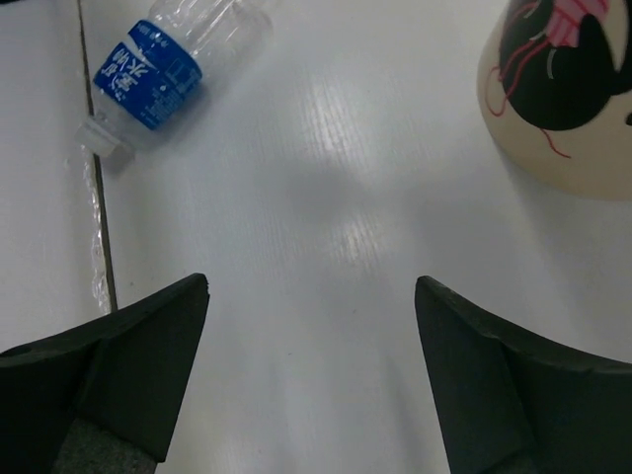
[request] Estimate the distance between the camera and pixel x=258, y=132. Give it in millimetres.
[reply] About 350 mm
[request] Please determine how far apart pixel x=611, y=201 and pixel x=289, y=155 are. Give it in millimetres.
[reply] About 270 mm
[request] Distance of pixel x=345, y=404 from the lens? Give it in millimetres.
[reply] About 300 mm
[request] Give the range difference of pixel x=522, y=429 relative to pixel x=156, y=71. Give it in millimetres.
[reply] About -242 mm
